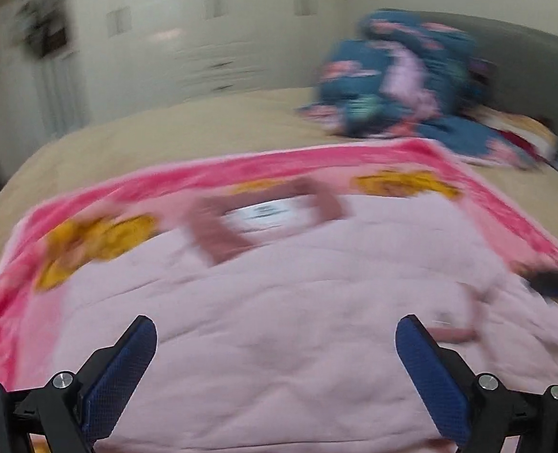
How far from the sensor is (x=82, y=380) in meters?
0.061

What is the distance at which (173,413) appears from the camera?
167 millimetres

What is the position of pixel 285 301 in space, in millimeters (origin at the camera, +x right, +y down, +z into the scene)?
(6, 63, 242)

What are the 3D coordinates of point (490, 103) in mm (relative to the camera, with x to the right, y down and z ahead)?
(1079, -641, 1124)

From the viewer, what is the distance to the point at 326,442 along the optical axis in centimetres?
16.8

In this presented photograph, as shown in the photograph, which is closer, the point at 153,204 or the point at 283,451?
the point at 283,451

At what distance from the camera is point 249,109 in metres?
1.185

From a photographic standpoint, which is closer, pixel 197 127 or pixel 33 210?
pixel 33 210

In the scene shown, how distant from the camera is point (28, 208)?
1.826 ft

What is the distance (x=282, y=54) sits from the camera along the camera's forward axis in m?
2.337

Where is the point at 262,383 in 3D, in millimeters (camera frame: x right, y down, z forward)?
(-11, 110, 186)

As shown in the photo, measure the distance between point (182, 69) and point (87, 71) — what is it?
799 millimetres

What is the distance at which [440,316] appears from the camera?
9.20 inches

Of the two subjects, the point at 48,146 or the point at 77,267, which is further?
the point at 48,146

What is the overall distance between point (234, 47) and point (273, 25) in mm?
412

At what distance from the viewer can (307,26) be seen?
224.8cm

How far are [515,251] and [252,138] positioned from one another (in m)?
0.734

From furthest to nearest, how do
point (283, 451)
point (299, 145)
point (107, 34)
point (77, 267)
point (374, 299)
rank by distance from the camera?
point (107, 34)
point (299, 145)
point (77, 267)
point (374, 299)
point (283, 451)

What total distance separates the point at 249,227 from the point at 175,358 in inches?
9.34

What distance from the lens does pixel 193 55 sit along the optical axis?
2.052 m

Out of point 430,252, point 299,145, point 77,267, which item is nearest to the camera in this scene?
point 430,252

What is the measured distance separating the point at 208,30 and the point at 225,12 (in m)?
0.214

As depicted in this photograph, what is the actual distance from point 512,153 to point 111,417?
109.6 cm
